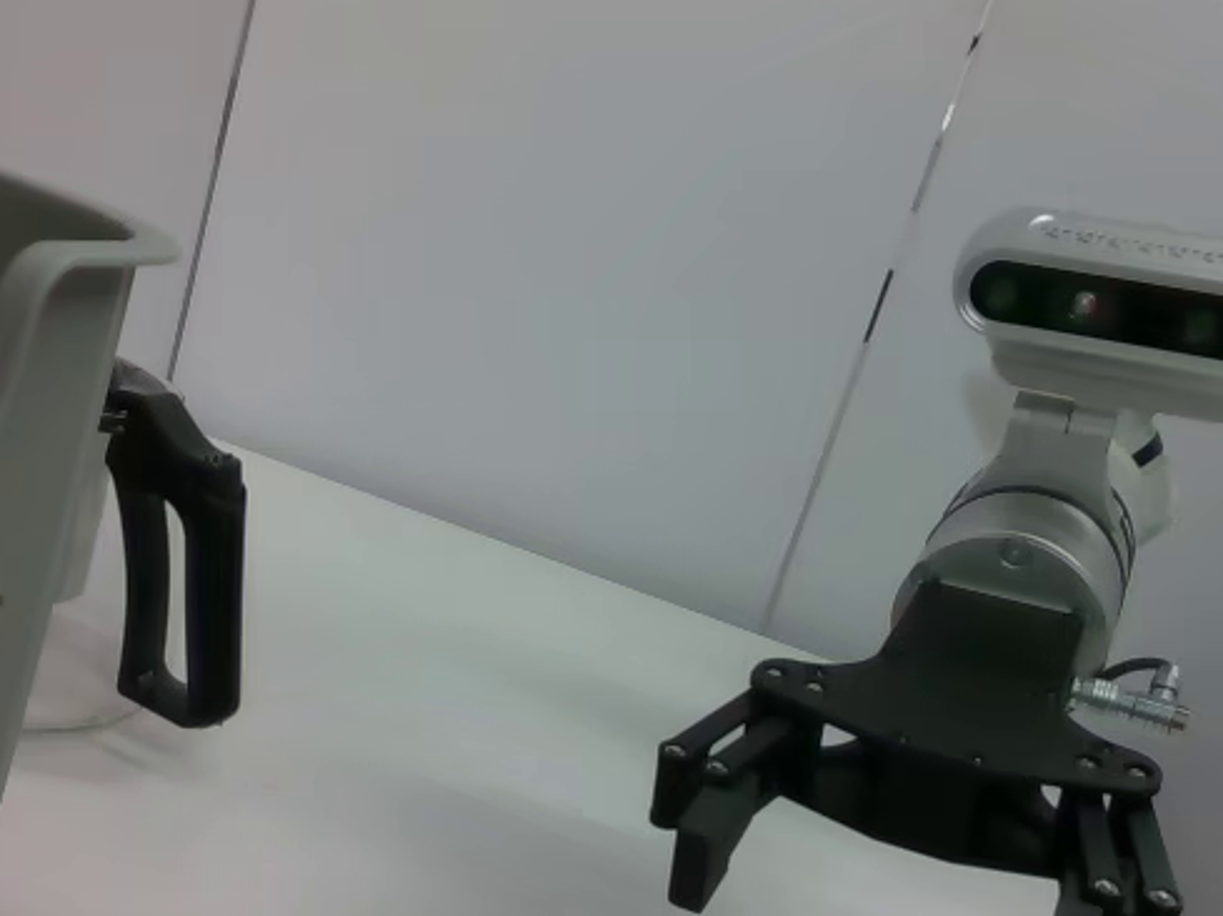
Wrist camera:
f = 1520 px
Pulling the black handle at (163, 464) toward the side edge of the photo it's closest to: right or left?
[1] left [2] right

1

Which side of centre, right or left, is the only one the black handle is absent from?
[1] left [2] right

2

